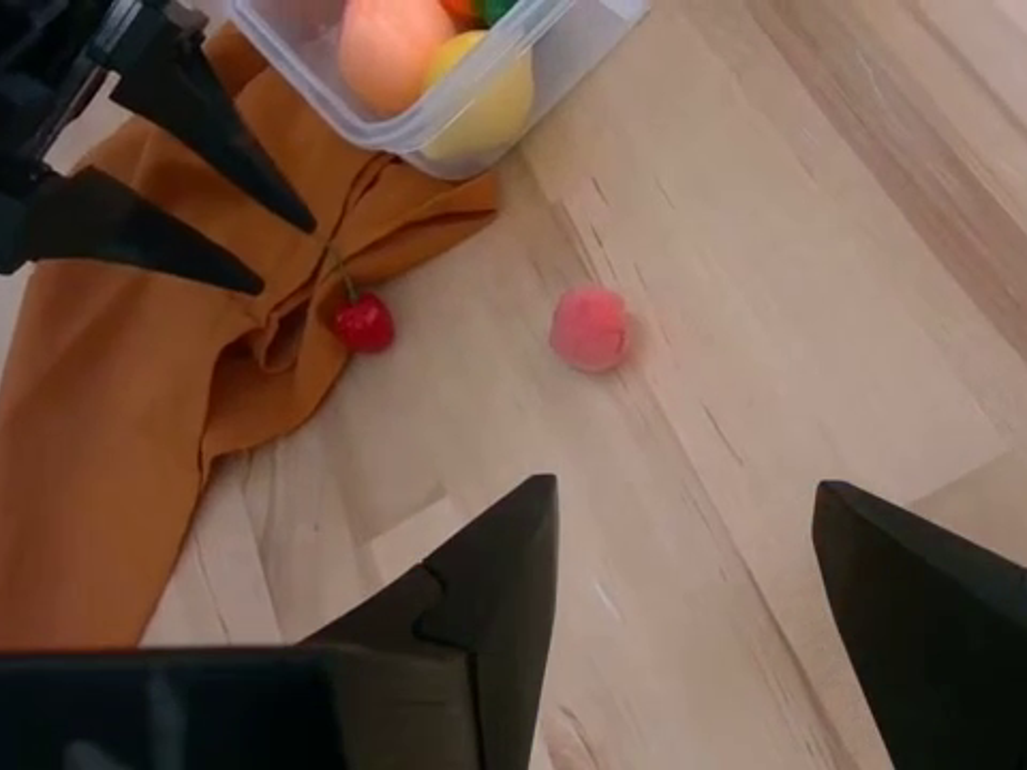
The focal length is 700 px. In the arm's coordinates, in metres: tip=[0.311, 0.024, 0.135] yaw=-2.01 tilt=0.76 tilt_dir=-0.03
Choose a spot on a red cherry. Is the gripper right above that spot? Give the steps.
Red cherry: pixel (366, 332)
Where the gripper would land: (784, 571)
Error right in the image ≈ -0.160 m
Error up in the image ≈ 0.097 m
Image right, in the arm's axes = (cos(yaw), sin(yaw)) = (cos(-2.01), sin(-2.01)) = (-0.425, -0.905)
Image up, in the arm's axes = (-sin(yaw), cos(yaw)) = (0.905, -0.425)
Move = error right * image right + error up * image up = -0.160 * (-0.425, -0.905) + 0.097 * (0.905, -0.425) = (0.156, 0.104) m
New position = tip + move = (0.311, 0.024) + (0.156, 0.104) = (0.467, 0.128) m
Length of the move = sqrt(0.156^2 + 0.104^2) = 0.187 m
Lined up (within 0.02 m)? 0.187 >= 0.02, so no
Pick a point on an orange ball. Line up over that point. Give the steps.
Orange ball: pixel (381, 73)
Where the gripper would land: (784, 571)
Error right in the image ≈ -0.144 m
Error up in the image ≈ 0.201 m
Image right, in the arm's axes = (cos(yaw), sin(yaw)) = (cos(-2.01), sin(-2.01)) = (-0.425, -0.905)
Image up, in the arm's axes = (-sin(yaw), cos(yaw)) = (0.905, -0.425)
Move = error right * image right + error up * image up = -0.144 * (-0.425, -0.905) + 0.201 * (0.905, -0.425) = (0.243, 0.045) m
New position = tip + move = (0.311, 0.024) + (0.243, 0.045) = (0.554, 0.069) m
Length of the move = sqrt(0.243^2 + 0.045^2) = 0.247 m
Lined up before moving (within 0.02 m)? 0.247 >= 0.02, so no
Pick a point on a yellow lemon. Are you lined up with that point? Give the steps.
Yellow lemon: pixel (484, 129)
Where the gripper would land: (784, 571)
Error right in the image ≈ -0.103 m
Error up in the image ≈ 0.174 m
Image right, in the arm's axes = (cos(yaw), sin(yaw)) = (cos(-2.01), sin(-2.01)) = (-0.425, -0.905)
Image up, in the arm's axes = (-sin(yaw), cos(yaw)) = (0.905, -0.425)
Move = error right * image right + error up * image up = -0.103 * (-0.425, -0.905) + 0.174 * (0.905, -0.425) = (0.201, 0.019) m
New position = tip + move = (0.311, 0.024) + (0.201, 0.019) = (0.512, 0.043) m
Length of the move = sqrt(0.201^2 + 0.019^2) = 0.202 m
Lined up (within 0.02 m)? 0.202 >= 0.02, so no
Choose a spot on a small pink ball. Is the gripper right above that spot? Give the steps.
Small pink ball: pixel (589, 330)
Where the gripper would land: (784, 571)
Error right in the image ≈ -0.060 m
Error up in the image ≈ 0.083 m
Image right, in the arm's axes = (cos(yaw), sin(yaw)) = (cos(-2.01), sin(-2.01)) = (-0.425, -0.905)
Image up, in the arm's axes = (-sin(yaw), cos(yaw)) = (0.905, -0.425)
Move = error right * image right + error up * image up = -0.060 * (-0.425, -0.905) + 0.083 * (0.905, -0.425) = (0.101, 0.019) m
New position = tip + move = (0.311, 0.024) + (0.101, 0.019) = (0.412, 0.043) m
Length of the move = sqrt(0.101^2 + 0.019^2) = 0.103 m
Lined up (within 0.02 m)? 0.103 >= 0.02, so no
